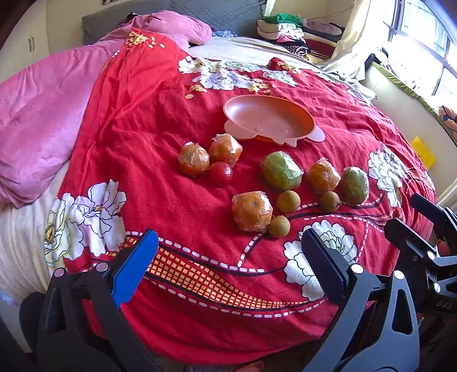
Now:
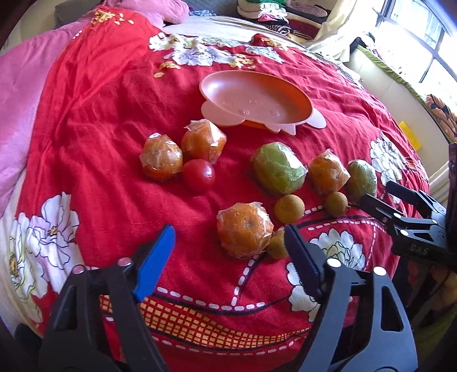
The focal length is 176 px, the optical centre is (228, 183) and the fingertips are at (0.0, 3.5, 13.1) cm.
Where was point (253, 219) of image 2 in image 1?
[257, 201]
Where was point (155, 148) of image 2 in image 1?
[190, 152]
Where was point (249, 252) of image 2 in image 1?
[253, 225]
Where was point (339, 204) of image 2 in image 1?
[330, 201]
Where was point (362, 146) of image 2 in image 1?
[360, 156]
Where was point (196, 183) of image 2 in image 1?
[218, 179]
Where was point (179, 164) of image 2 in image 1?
[207, 164]
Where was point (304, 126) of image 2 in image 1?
[306, 140]
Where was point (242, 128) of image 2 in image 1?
[255, 142]
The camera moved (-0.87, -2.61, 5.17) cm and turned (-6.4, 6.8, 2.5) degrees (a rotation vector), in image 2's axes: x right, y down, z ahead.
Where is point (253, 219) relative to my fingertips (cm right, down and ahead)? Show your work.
In image 1: (257, 201)
Lens distortion: small
Without the rotation = (257, 201) rotated by (6.4, -6.8, -2.5) degrees = (236, 180)
Disparity in y = 180 − 219 = -39 px
Pixels from centre = 180 − 183 = -3 px
Depth = (focal length × move down − pixels from centre × move ahead) ÷ disparity = (176 × (-2.61) − (-3) × 5.17) ÷ (-39) = (-459.36 − (-15.51)) ÷ (-39) = -443.85 ÷ (-39) = 11.4 cm
Right of the camera = (x − centre x) × depth ÷ focal length = (253 − 228) × 11.4 ÷ 176 = 1.6 cm
Down from the camera = (y − centre y) × depth ÷ focal length = (219 − 183) × 11.4 ÷ 176 = 2.3 cm
From the fingertips = (right, down, depth) − fingertips = (1.6, 2.3, 11.4) − (0.0, 3.5, 13.1) = (1.6, -1.2, -1.7) cm
Between the fingers? maybe
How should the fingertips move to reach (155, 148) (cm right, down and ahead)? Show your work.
In image 1: (190, 152)
Lens distortion: too large to triangulate
Depth by eye ≈ 13.3 cm
Right of the camera ≈ -6.0 cm
Down from the camera ≈ -2.8 cm
From the fingertips = (right, down, depth) − fingertips = (-6.0, -2.8, 13.3) − (0.0, 3.5, 13.1) = (-6.0, -6.3, 0.2) cm
Between the fingers? no
